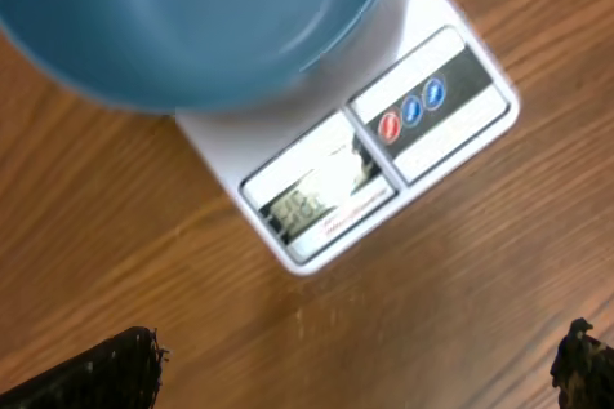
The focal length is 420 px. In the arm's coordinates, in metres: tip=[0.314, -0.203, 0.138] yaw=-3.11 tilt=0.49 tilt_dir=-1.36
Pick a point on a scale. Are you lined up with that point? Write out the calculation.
Scale: at (325, 158)
Spot straight below the gripper: (384, 269)
Error right in the picture ≈ -0.030 m
Error up in the picture ≈ 0.061 m
Picture right, in the arm's axes = (cos(yaw), sin(yaw)) = (cos(-3.11), sin(-3.11)) = (-1.000, -0.032)
Picture up, in the arm's axes = (-sin(yaw), cos(yaw)) = (0.032, -1.000)
Move = error right · picture right + error up · picture up = -0.030 · (-1.000, -0.032) + 0.061 · (0.032, -1.000) = (0.032, -0.060) m
Goal = tip + move = (0.314, -0.203) + (0.032, -0.060) = (0.346, -0.263) m
Distance to move = √(0.032² + (-0.060)²) = 0.068 m
Lined up (within 0.02 m)? 0.068 ≥ 0.02, so no
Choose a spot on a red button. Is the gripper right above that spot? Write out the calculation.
Red button: at (391, 123)
Spot straight below the gripper: (384, 269)
Error right in the picture ≈ 0.005 m
Error up in the picture ≈ 0.080 m
Picture right, in the arm's axes = (cos(yaw), sin(yaw)) = (cos(-3.11), sin(-3.11)) = (-1.000, -0.032)
Picture up, in the arm's axes = (-sin(yaw), cos(yaw)) = (0.032, -1.000)
Move = error right · picture right + error up · picture up = 0.005 · (-1.000, -0.032) + 0.080 · (0.032, -1.000) = (-0.002, -0.080) m
Goal = tip + move = (0.314, -0.203) + (-0.002, -0.080) = (0.312, -0.283) m
Distance to move = √((-0.002)² + (-0.080)²) = 0.080 m
Lined up (within 0.02 m)? 0.080 ≥ 0.02, so no
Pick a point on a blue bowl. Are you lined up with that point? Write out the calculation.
Blue bowl: at (164, 40)
Spot straight below the gripper: (384, 269)
Error right in the picture ≈ -0.108 m
Error up in the picture ≈ 0.117 m
Picture right, in the arm's axes = (cos(yaw), sin(yaw)) = (cos(-3.11), sin(-3.11)) = (-1.000, -0.032)
Picture up, in the arm's axes = (-sin(yaw), cos(yaw)) = (0.032, -1.000)
Move = error right · picture right + error up · picture up = -0.108 · (-1.000, -0.032) + 0.117 · (0.032, -1.000) = (0.112, -0.114) m
Goal = tip + move = (0.314, -0.203) + (0.112, -0.114) = (0.426, -0.317) m
Distance to move = √(0.112² + (-0.114)²) = 0.160 m
Lined up (within 0.02 m)? 0.160 ≥ 0.02, so no
